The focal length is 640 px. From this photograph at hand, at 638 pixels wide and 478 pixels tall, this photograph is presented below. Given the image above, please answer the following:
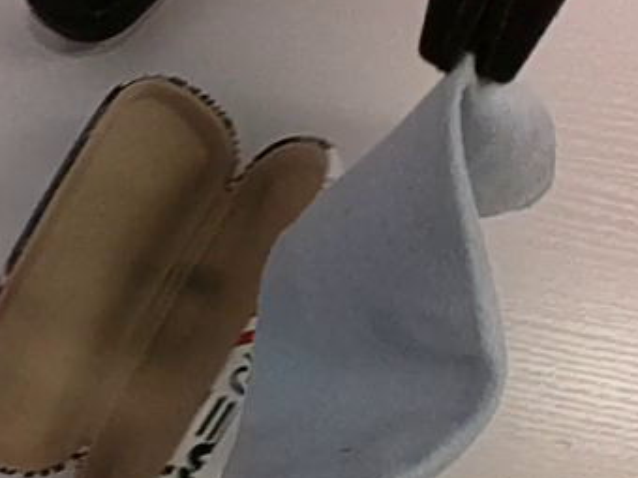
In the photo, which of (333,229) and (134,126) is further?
(134,126)

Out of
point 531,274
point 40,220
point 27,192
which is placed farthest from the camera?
point 27,192

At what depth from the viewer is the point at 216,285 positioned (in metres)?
0.231

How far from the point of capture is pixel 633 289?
0.232 m

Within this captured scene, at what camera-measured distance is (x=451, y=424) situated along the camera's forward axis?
103 millimetres

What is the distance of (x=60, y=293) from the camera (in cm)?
22.1

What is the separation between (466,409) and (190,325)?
14.5 centimetres

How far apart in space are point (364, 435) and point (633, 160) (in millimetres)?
200

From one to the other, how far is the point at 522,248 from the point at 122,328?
0.157 m

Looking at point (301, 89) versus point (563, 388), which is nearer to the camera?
point (563, 388)

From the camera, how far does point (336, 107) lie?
0.861ft

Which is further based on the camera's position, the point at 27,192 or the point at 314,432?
the point at 27,192

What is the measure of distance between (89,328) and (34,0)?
156 millimetres

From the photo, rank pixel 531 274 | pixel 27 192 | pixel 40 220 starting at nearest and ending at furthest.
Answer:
pixel 40 220
pixel 531 274
pixel 27 192

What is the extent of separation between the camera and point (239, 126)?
264 millimetres

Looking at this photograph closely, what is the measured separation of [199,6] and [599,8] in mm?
186

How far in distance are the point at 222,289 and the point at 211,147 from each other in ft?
0.185

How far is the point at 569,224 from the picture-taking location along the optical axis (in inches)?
9.50

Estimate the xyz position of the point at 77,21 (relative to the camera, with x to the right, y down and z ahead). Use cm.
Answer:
(-10.5, -9.9, 26.0)

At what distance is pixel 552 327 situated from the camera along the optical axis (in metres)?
0.231

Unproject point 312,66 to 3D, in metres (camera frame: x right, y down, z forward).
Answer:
(-0.002, -0.074, 0.269)

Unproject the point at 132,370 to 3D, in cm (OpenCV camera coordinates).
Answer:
(-7.1, 5.0, 23.3)

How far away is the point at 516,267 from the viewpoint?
23.8cm
